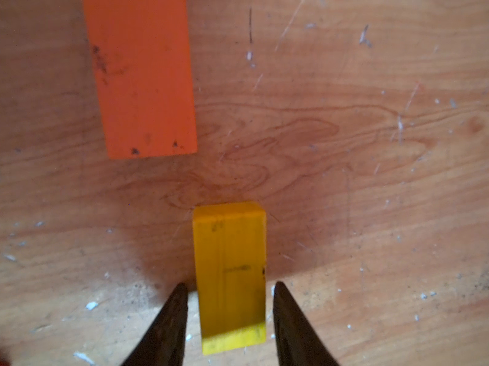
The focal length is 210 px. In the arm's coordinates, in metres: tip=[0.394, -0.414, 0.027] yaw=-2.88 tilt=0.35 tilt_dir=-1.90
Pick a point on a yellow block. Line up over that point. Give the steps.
Yellow block: pixel (225, 318)
Going straight down, the gripper lands at: (230, 292)
Gap right in the image ≈ -0.005 m
Gap up in the image ≈ -0.002 m
Image right, in the arm's axes = (cos(yaw), sin(yaw)) = (cos(-2.88), sin(-2.88)) = (-0.966, -0.259)
Image up, in the arm's axes = (-sin(yaw), cos(yaw)) = (0.259, -0.966)
Move = gap right × image right + gap up × image up = -0.005 × (-0.966, -0.259) + (-0.002) × (0.259, -0.966) = (0.004, 0.003) m
New position = tip + move = (0.394, -0.414) + (0.004, 0.003) = (0.398, -0.411) m
Distance to move = √(0.004² + 0.003²) = 0.005 m
Lined up to begin with (within 0.02 m)? 0.005 < 0.02, so yes
